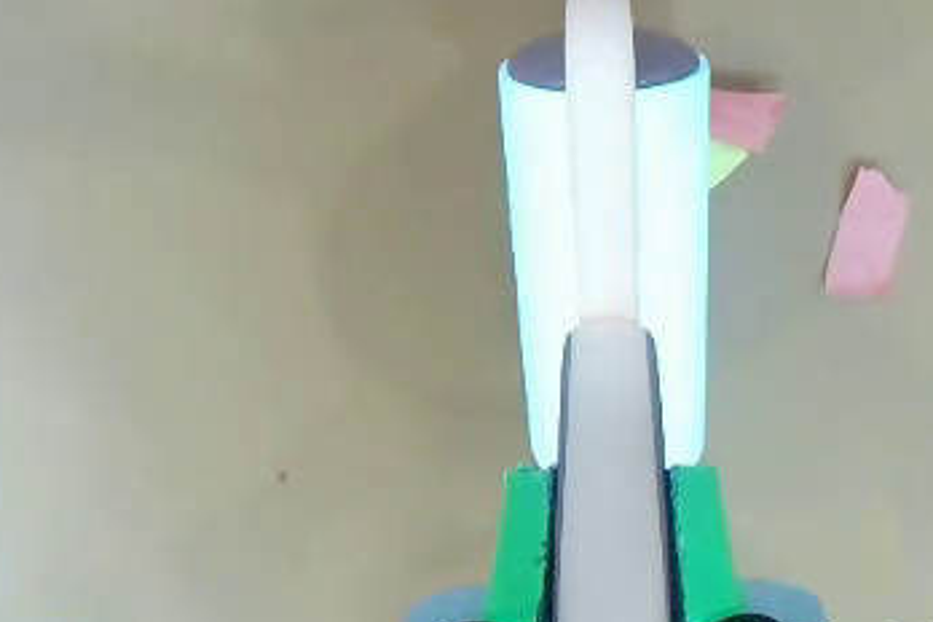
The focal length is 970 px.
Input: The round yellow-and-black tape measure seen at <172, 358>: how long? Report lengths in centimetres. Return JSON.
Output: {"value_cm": null}
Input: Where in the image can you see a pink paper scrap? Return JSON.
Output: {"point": [869, 234]}
